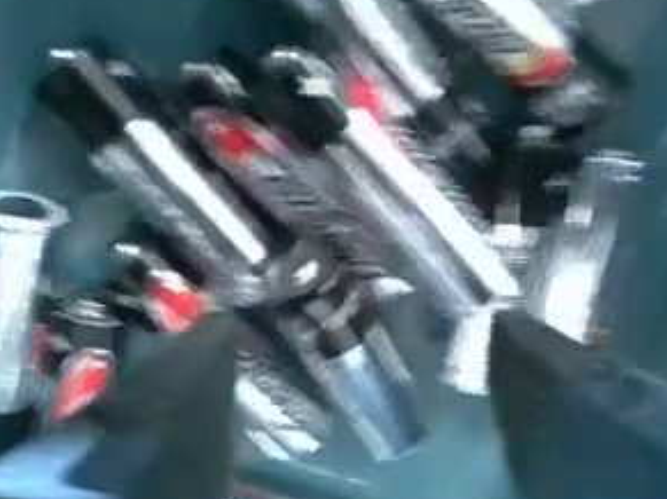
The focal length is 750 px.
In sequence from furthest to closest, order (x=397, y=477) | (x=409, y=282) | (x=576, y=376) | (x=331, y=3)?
(x=397, y=477), (x=409, y=282), (x=331, y=3), (x=576, y=376)

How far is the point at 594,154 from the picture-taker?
0.433 feet

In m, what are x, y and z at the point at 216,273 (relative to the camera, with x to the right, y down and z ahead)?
(-0.020, 0.004, 0.126)

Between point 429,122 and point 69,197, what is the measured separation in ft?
0.209

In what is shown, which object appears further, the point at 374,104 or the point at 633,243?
the point at 633,243

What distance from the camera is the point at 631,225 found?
0.141m

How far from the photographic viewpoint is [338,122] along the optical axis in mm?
114

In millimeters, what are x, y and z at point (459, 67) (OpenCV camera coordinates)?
(21, -30, 122)

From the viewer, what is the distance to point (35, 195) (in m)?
0.128

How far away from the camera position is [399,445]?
0.147 metres

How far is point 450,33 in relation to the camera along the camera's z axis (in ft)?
0.390

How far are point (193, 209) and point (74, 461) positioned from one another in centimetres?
6.2

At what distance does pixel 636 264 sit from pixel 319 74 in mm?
73

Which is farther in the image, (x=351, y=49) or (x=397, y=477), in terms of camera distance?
(x=397, y=477)

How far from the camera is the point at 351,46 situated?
11.5 centimetres

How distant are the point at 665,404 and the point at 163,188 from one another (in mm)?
79

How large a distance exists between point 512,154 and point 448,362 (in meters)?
0.044

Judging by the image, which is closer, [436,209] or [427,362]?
[436,209]

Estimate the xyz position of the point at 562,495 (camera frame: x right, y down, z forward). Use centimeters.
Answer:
(2.5, 2.7, 8.5)

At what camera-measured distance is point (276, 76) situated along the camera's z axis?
0.380ft

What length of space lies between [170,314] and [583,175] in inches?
2.95

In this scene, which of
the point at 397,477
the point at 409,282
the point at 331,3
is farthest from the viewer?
the point at 397,477

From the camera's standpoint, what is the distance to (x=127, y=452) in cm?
6.5
